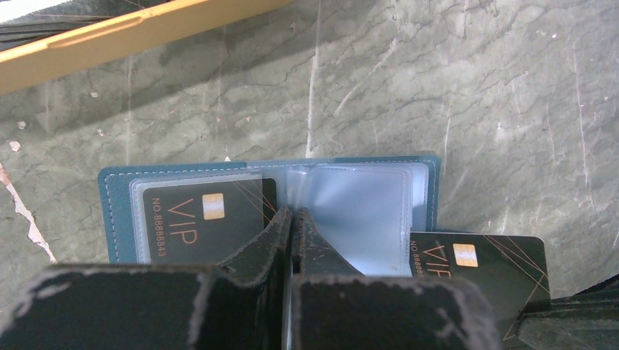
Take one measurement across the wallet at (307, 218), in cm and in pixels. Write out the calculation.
True size ≈ 15.9 cm
Endpoints: (105, 223), (436, 215)
Apparent size = √((436 − 105)² + (223 − 215)²) = 331 px
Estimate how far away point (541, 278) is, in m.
0.119
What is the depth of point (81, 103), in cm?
12.4
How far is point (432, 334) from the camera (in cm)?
3.0
